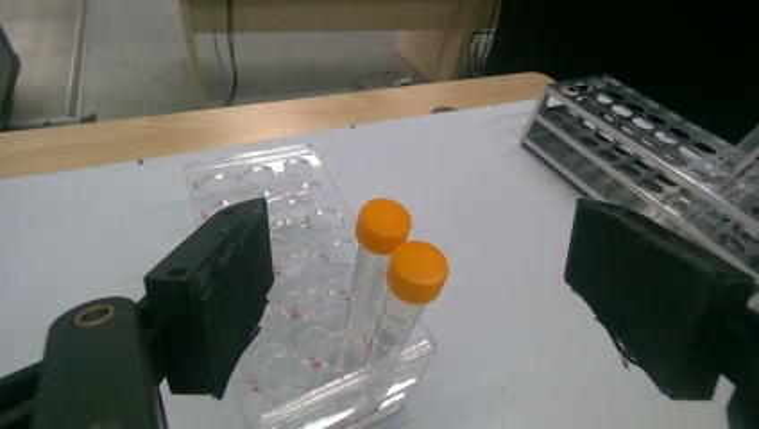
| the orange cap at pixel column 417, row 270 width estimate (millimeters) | 20 |
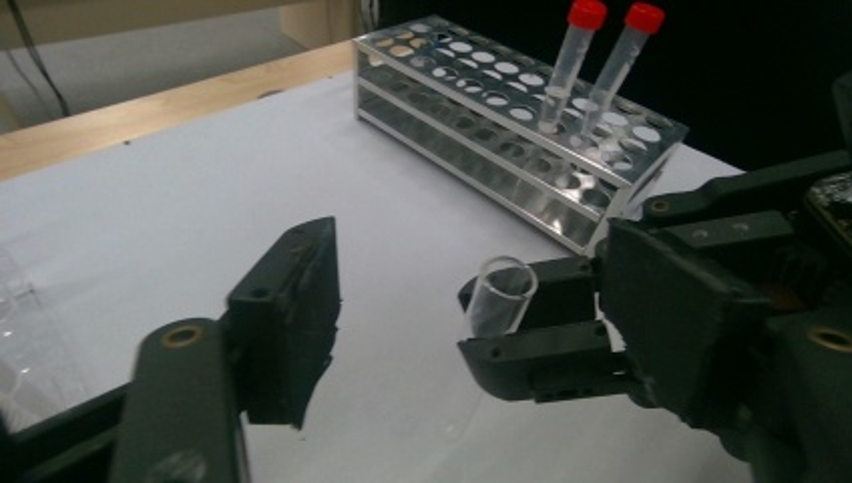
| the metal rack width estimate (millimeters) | 114 |
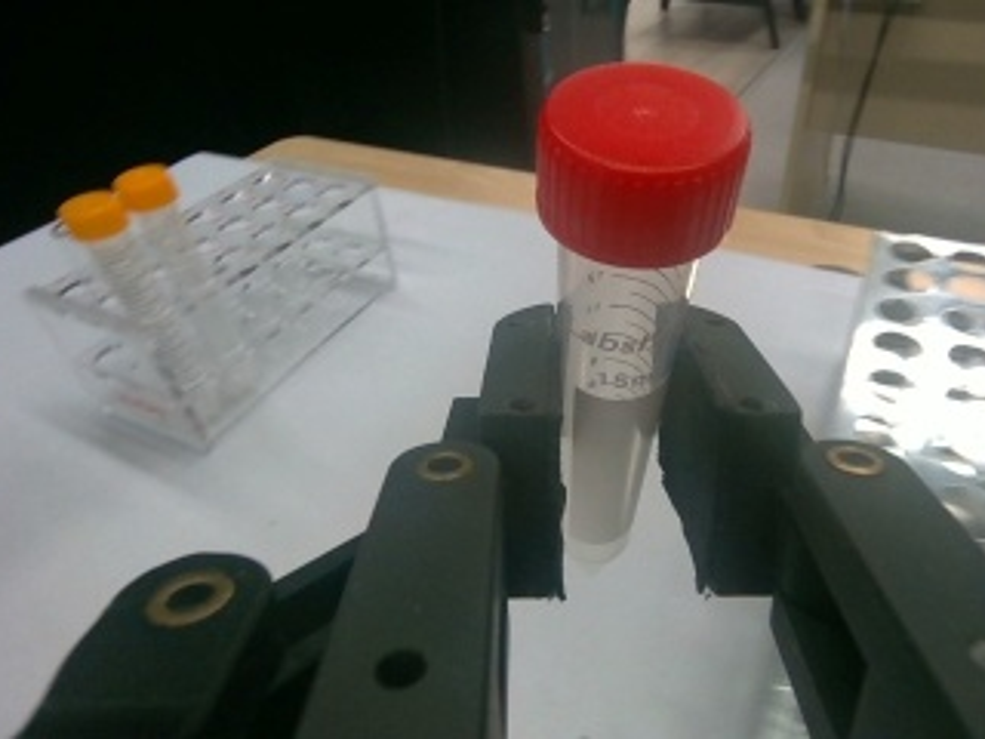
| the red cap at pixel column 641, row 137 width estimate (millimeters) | 20 |
